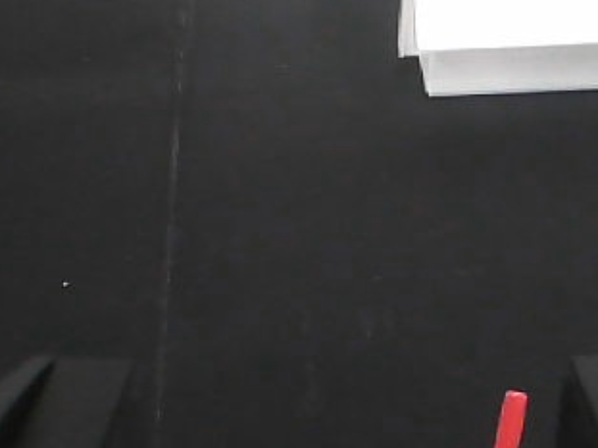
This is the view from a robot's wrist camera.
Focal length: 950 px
| more distant: the spot at (160, 389) or the spot at (527, 29) | the spot at (527, 29) |
| more distant: the spot at (377, 122) or the spot at (347, 337) | the spot at (377, 122) |
| estimated depth of the spot at (408, 195) | 520mm |
| direct distance the spot at (347, 337)–the spot at (527, 29) | 205mm |
| range to the spot at (491, 100) | 572mm |
| the spot at (145, 210) distance from lens | 519mm |
| the spot at (377, 122) distance from the spot at (145, 210) | 147mm |
